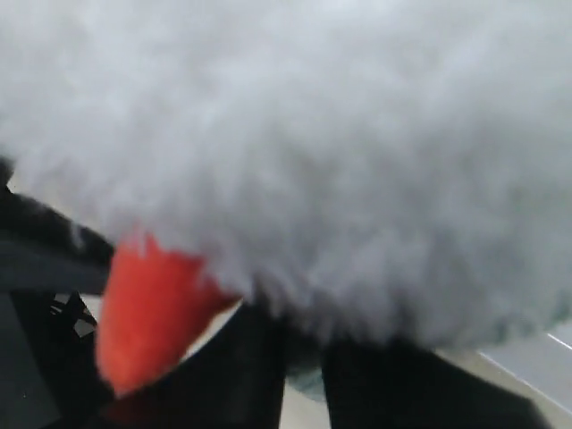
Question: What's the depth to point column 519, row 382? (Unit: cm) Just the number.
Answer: 17.3

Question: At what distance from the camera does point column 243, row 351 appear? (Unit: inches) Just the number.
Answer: 2.9

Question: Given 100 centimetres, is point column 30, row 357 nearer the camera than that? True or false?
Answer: True

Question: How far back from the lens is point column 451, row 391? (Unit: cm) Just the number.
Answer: 5.9

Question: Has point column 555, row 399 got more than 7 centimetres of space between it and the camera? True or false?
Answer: True

